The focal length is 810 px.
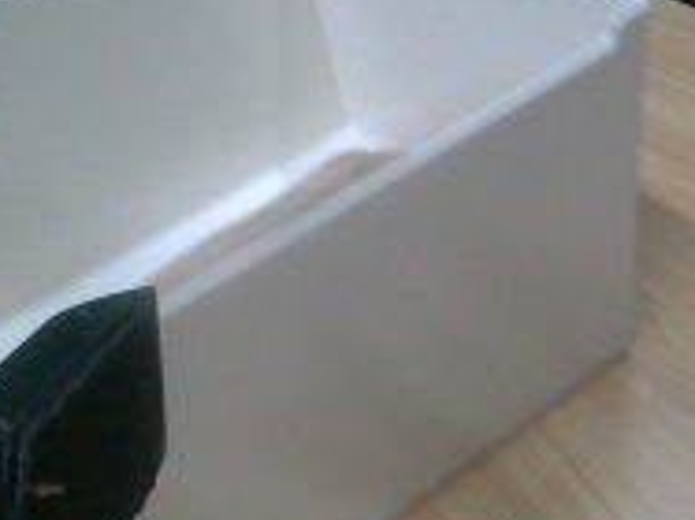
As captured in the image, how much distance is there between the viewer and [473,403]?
269mm

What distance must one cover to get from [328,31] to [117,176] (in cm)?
12.4

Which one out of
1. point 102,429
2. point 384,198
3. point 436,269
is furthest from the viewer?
point 436,269

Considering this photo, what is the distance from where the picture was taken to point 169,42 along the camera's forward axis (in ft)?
1.22

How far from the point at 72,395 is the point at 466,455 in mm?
230

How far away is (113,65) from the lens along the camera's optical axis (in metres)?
0.36

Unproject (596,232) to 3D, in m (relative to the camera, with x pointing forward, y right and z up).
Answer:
(0.253, 0.079, 0.009)

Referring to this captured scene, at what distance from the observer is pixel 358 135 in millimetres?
436

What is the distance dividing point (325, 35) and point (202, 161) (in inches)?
3.44

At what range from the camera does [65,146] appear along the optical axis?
0.37 metres

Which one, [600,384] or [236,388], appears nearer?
[236,388]

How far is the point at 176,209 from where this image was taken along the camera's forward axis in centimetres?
41.7

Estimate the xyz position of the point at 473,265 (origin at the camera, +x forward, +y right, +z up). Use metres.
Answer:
(0.229, 0.036, -0.002)

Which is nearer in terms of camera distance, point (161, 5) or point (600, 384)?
point (600, 384)

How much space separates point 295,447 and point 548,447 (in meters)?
0.11

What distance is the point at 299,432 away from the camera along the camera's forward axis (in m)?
0.23

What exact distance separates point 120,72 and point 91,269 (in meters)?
0.10

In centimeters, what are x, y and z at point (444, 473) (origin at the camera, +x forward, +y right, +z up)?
(28.5, 3.5, -7.7)

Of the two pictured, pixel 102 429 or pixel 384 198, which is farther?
pixel 384 198

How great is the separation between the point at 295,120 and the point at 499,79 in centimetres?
16.1

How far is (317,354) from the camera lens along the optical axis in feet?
0.70

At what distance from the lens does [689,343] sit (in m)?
0.31

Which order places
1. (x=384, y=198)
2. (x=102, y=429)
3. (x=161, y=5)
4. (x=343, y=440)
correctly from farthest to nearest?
(x=161, y=5)
(x=343, y=440)
(x=384, y=198)
(x=102, y=429)
